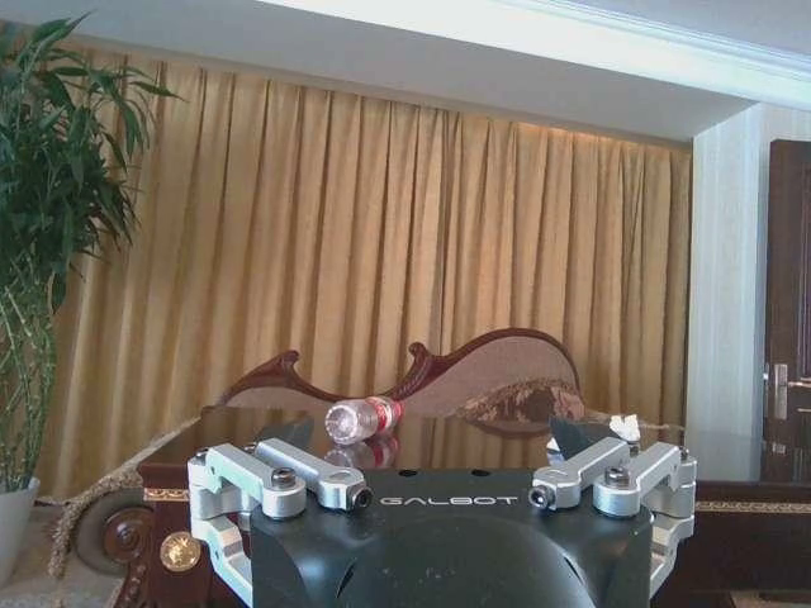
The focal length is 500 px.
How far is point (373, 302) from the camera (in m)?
2.786
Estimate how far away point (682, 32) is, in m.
2.259
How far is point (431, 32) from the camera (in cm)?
208.0
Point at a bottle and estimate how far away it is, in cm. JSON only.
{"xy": [352, 421], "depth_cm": 71.7}
